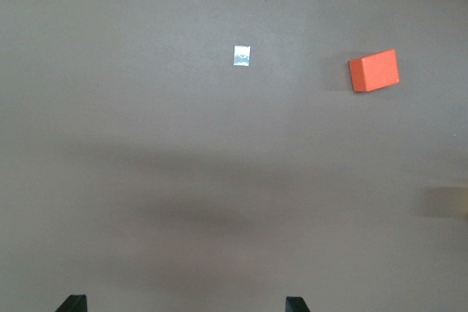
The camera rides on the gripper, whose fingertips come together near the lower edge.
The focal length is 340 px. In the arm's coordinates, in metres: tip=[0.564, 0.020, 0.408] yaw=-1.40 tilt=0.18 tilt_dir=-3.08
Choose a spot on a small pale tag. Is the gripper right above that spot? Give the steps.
Small pale tag: pixel (242, 56)
Spot straight below the gripper: (207, 147)
Error right in the picture ≈ 0.058 m
Error up in the picture ≈ 0.144 m
Picture right, in the arm's axes = (cos(yaw), sin(yaw)) = (cos(-1.40), sin(-1.40)) = (0.170, -0.985)
Picture up, in the arm's axes = (-sin(yaw), cos(yaw)) = (0.985, 0.170)
Move = error right × picture right + error up × picture up = 0.058 × (0.170, -0.985) + 0.144 × (0.985, 0.170) = (0.152, -0.033) m
Goal = tip + move = (0.564, 0.020) + (0.152, -0.033) = (0.716, -0.013) m
Distance to move = √(0.152² + (-0.033)²) = 0.156 m
Lined up (within 0.02 m)? 0.156 ≥ 0.02, so no
